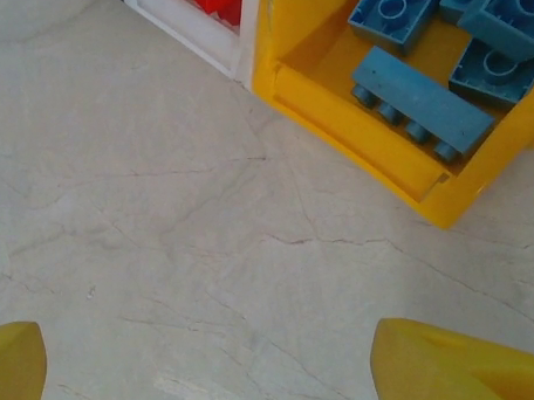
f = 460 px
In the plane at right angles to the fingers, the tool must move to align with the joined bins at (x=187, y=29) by 9 mm to the left and 27 mm up.
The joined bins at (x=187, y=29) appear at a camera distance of 275 mm.
